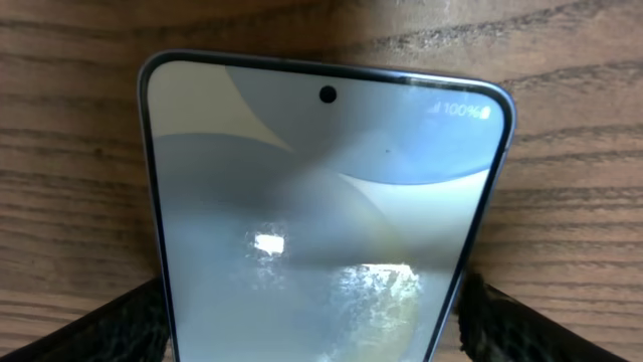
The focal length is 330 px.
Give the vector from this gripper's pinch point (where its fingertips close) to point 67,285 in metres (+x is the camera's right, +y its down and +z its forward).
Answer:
(-0.076, -0.002, 0.002)

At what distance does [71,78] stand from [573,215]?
126mm

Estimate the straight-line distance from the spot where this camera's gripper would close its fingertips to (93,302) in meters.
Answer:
0.070

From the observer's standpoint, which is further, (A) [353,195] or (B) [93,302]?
(B) [93,302]

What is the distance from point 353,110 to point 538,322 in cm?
6.0

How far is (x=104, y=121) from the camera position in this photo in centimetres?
7.6

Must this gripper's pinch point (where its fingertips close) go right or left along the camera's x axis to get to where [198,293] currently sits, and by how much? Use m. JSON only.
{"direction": "left", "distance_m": 0.033}

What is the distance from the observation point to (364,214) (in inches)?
3.05

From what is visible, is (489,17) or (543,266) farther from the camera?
(543,266)

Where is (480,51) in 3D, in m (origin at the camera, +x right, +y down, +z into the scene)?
(0.033, -0.027, 0.068)

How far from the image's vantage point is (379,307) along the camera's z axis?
8.8 cm

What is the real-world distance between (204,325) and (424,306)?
0.204 feet

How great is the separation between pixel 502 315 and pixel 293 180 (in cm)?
5.9

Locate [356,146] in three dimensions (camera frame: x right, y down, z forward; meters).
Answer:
(0.007, -0.008, 0.071)

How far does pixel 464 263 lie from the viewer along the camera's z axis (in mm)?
85

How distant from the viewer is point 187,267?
0.086 metres

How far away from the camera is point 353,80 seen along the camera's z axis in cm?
6.7

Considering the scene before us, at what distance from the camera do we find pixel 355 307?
0.290ft

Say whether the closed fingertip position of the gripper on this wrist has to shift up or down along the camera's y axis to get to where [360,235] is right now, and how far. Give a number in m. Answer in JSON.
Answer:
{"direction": "up", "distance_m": 0.021}

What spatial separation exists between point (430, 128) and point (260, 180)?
1.55 inches

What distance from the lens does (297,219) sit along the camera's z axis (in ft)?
0.257

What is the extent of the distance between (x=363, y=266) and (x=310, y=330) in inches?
1.01

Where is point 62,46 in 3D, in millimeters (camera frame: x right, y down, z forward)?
(-56, -29, 69)

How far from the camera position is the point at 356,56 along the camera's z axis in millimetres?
69

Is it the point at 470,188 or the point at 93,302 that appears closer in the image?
the point at 470,188
